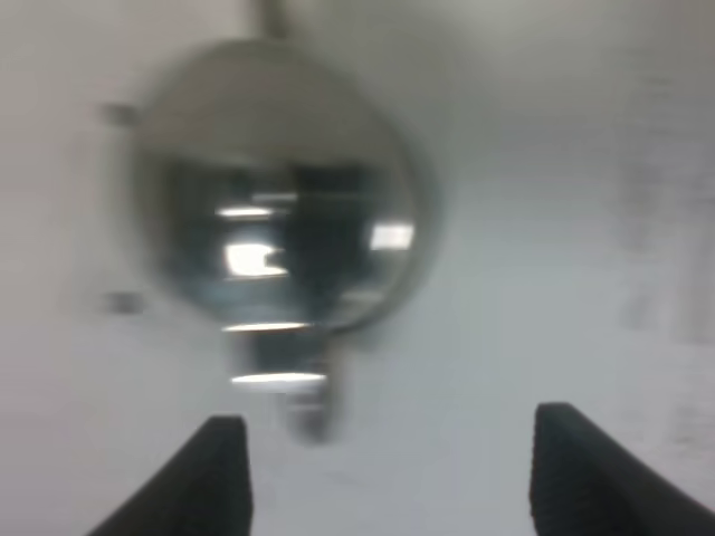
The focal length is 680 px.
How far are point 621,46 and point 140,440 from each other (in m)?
0.243

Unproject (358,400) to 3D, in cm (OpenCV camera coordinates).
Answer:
(-0.1, 5.2, 27.0)

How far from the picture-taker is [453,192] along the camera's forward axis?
10.45 inches

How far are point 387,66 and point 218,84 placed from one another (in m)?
0.066

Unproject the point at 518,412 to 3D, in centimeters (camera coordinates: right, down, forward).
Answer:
(6.2, 5.6, 26.6)

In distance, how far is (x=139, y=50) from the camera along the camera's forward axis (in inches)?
10.71

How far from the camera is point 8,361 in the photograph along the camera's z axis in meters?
0.280

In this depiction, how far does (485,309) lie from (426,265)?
29mm

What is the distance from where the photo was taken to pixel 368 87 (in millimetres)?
265

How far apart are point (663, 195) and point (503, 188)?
5.9cm

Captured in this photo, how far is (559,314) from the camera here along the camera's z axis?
264 mm

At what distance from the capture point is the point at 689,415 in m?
0.261

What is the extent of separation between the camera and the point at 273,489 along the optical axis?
0.898ft

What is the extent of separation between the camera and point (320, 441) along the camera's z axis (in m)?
0.272
